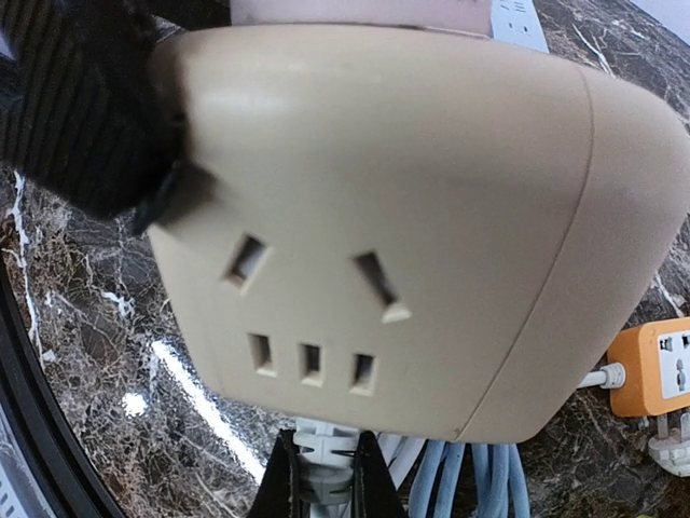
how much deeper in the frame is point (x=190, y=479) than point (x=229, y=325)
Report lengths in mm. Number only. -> 123
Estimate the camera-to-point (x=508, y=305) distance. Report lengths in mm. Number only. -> 33
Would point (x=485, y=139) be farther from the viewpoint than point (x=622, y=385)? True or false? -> false
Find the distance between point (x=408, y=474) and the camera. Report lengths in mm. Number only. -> 150
